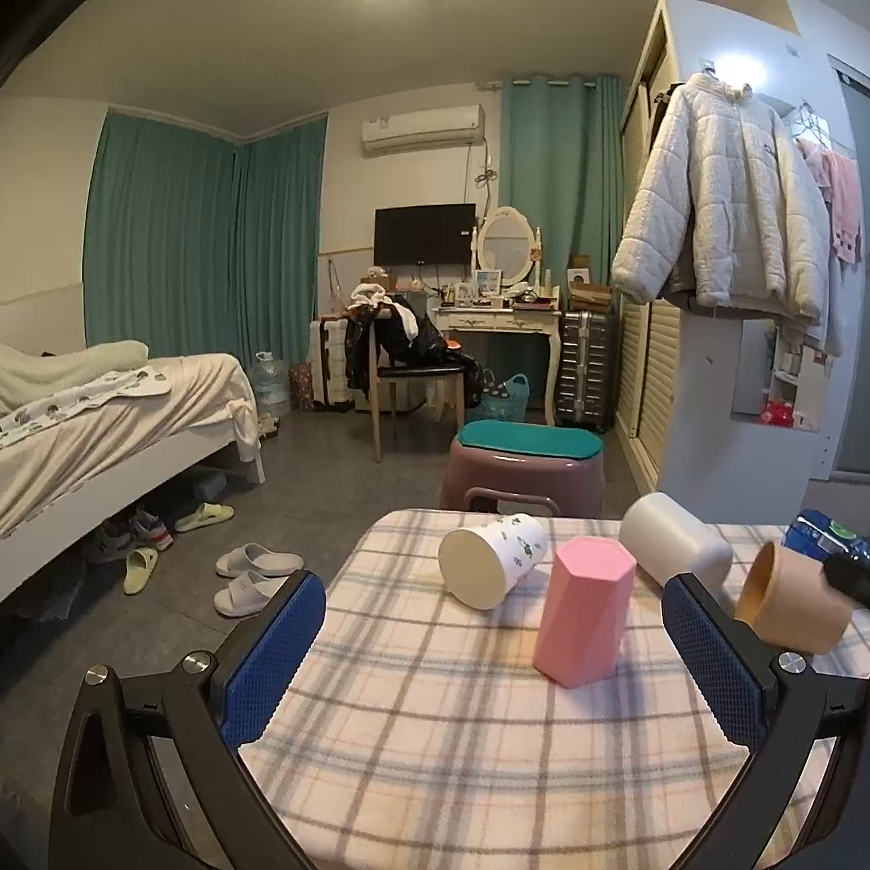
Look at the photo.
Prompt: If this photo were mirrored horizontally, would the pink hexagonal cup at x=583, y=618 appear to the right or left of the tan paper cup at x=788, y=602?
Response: right

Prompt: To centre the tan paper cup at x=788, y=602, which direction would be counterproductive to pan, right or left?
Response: left

